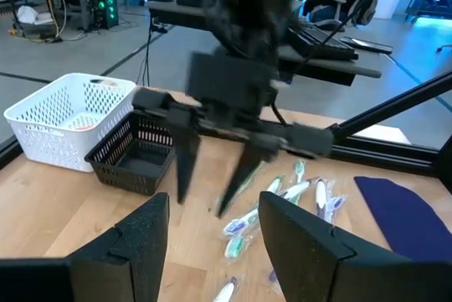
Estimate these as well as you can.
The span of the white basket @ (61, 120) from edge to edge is 0.156 m.
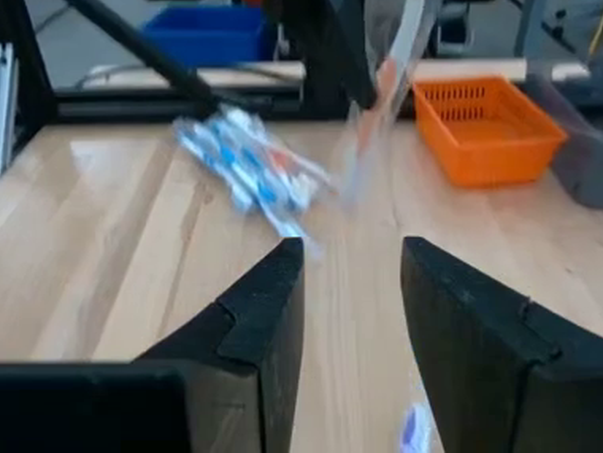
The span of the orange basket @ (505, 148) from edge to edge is 0.134 m.
